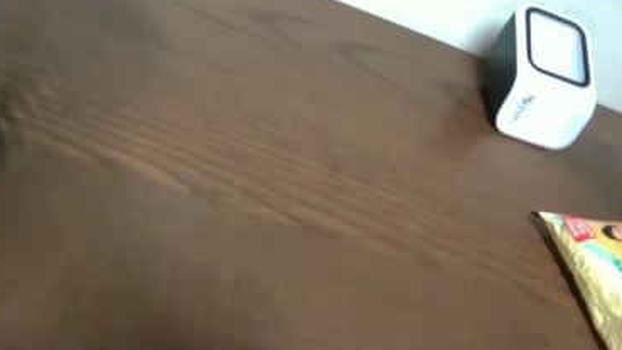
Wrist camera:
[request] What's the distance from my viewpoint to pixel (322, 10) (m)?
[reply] 0.581
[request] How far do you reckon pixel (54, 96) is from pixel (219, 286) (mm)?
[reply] 173
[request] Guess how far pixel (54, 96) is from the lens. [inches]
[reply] 14.2
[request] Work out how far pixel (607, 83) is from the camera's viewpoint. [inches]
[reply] 26.1
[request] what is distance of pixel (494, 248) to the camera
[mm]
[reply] 414
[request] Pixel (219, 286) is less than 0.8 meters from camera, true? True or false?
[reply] true
